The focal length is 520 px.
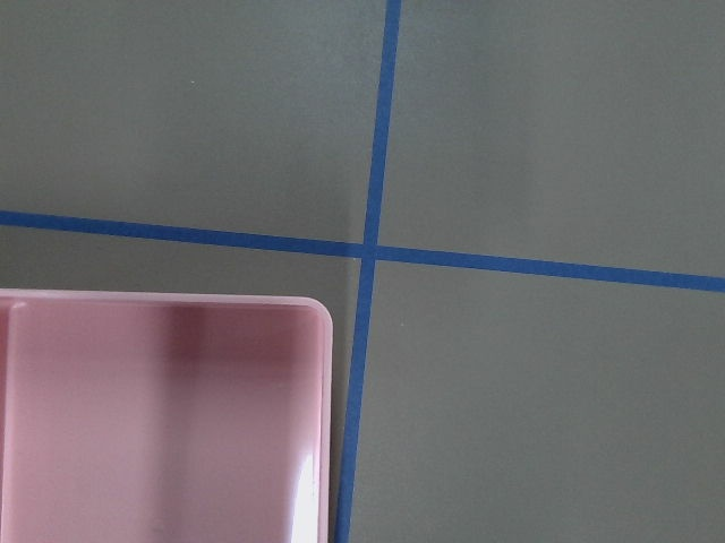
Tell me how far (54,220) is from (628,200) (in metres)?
0.41

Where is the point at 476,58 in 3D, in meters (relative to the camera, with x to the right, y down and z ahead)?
(0.081, -0.152, 0.377)

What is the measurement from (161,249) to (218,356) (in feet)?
0.28

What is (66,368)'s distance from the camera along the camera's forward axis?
14.50 inches

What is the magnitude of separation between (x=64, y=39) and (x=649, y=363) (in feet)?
1.58

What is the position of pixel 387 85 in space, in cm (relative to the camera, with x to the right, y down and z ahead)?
(1.7, -13.3, 37.6)

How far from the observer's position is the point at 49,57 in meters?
0.38

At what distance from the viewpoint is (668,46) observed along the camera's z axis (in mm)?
377

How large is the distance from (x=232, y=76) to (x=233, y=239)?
0.12 metres

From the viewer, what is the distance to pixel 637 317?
37.3 cm

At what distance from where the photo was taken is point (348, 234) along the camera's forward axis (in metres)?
0.37

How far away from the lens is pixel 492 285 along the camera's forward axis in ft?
1.22

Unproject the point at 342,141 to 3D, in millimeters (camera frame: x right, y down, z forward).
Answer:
(-15, -92, 375)

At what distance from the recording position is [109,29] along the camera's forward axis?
14.86 inches

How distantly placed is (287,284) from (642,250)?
255mm

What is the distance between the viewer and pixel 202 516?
0.37 metres

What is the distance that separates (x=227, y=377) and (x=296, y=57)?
0.23 metres

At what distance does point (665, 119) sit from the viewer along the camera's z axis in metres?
0.38
